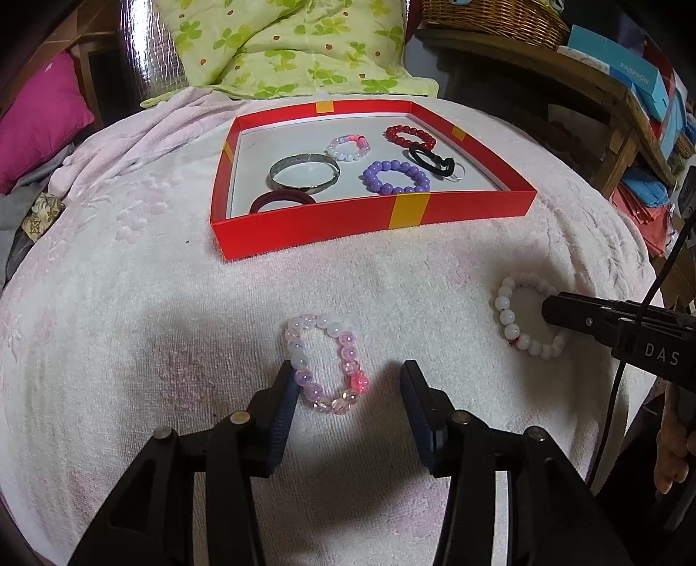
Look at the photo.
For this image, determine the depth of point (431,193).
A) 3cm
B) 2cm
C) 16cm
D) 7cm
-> C)
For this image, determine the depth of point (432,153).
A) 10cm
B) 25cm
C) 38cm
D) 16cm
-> B)
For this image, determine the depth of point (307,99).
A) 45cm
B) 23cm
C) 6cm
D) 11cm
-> A)
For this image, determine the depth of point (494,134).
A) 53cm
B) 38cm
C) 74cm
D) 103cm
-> B)
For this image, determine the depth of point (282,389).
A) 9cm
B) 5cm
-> A)
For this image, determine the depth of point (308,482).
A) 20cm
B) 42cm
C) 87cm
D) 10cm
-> D)
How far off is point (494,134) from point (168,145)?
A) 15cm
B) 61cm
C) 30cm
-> B)
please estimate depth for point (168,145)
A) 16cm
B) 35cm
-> B)
